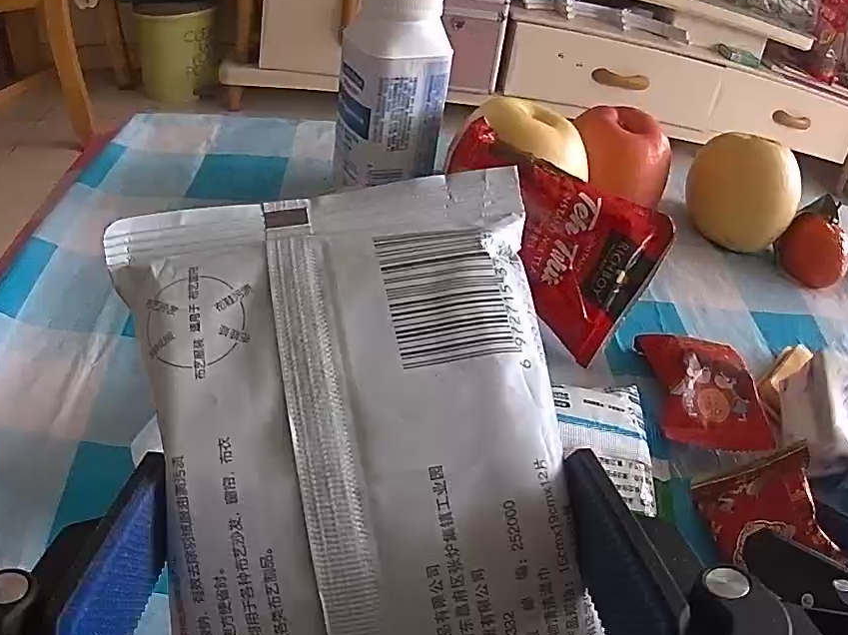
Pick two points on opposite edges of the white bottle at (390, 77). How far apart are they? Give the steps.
Real size ≈ 5.4 cm
Opposite edges: (340, 74), (447, 81)
Apparent size = sqrt((447 - 340)^2 + (81 - 74)^2) = 107 px
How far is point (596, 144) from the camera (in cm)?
32.8
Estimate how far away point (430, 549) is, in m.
0.101
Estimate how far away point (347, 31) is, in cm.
29.2
